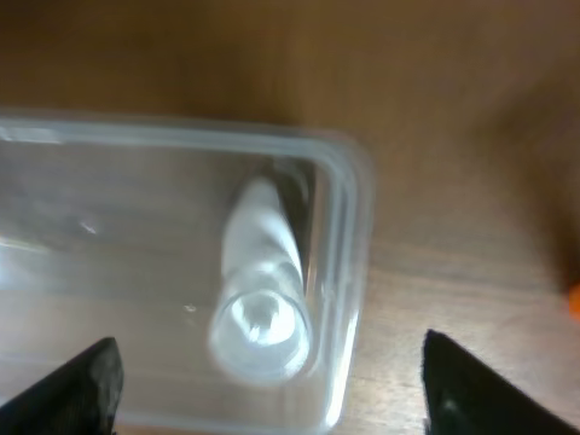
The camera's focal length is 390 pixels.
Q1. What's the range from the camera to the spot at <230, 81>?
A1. 23.7 cm

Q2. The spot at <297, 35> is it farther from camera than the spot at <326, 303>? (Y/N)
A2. N

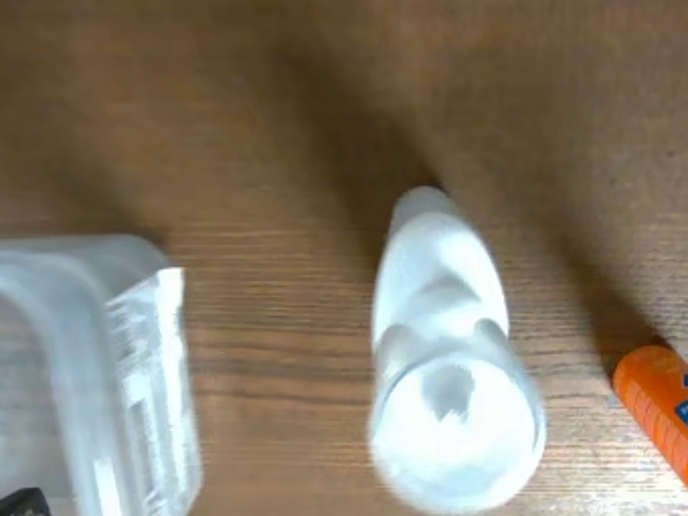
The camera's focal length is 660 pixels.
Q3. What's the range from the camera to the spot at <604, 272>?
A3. 24.0 cm

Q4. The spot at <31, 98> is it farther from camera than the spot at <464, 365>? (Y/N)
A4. Y

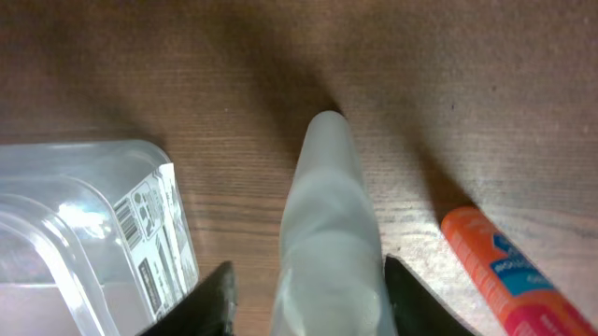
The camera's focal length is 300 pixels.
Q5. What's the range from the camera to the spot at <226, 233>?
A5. 20.5 cm

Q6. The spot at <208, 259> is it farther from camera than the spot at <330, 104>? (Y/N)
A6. Y

